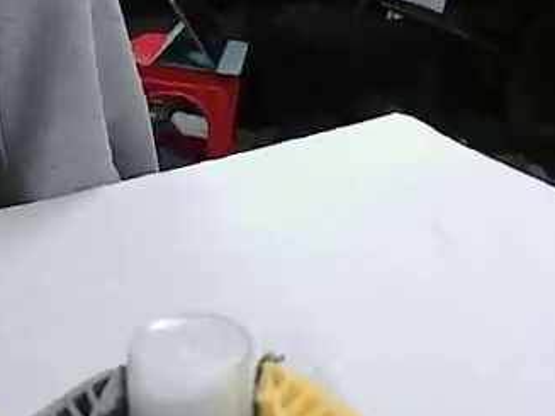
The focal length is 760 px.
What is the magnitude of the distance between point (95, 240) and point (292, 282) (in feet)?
0.442

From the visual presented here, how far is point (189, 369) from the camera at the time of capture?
10.9 cm

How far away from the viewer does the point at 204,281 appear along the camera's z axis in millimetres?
480

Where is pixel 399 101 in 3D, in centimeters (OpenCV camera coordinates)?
(29.7, -26.1, 192.9)

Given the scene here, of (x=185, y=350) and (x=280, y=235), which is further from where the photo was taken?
(x=280, y=235)

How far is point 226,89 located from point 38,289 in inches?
56.36

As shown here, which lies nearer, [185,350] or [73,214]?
[185,350]

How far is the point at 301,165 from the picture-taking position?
2.108 feet

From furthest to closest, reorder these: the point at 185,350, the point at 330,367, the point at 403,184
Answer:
the point at 403,184 → the point at 330,367 → the point at 185,350

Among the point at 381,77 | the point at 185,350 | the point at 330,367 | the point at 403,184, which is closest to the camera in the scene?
the point at 185,350

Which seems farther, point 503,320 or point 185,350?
point 503,320

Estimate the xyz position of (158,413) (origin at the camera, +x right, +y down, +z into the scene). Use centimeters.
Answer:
(-1.7, 3.0, 10.9)

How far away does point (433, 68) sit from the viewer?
185.6cm

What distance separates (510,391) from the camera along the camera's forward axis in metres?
0.437

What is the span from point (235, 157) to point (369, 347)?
0.245m

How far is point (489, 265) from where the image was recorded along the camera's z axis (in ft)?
1.804

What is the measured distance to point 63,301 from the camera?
0.444 meters

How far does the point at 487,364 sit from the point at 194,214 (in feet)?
0.730

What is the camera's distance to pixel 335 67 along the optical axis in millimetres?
1986

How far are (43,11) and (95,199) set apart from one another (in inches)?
5.52

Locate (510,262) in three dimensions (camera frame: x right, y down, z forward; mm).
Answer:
(162, 39, 558)

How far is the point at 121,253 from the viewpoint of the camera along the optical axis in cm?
49.5

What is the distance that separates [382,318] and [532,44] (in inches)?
54.66
